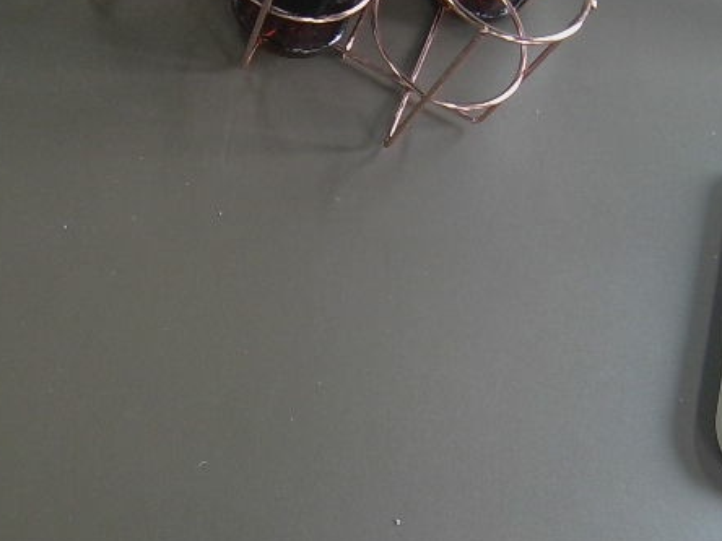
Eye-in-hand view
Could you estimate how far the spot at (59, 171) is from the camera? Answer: approx. 14.1 inches
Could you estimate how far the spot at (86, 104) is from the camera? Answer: approx. 14.7 inches
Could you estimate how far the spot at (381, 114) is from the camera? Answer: approx. 17.0 inches
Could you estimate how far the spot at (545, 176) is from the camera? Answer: approx. 18.1 inches
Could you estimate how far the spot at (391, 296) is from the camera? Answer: approx. 15.8 inches
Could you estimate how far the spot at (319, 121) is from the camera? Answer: approx. 16.4 inches
